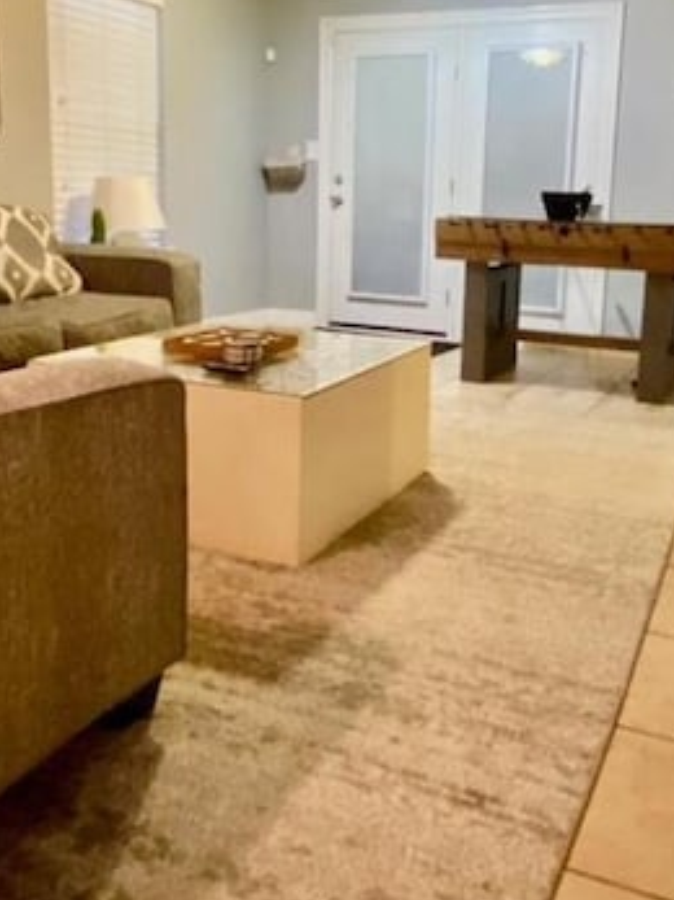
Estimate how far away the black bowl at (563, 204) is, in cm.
423.8
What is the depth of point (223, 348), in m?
2.517
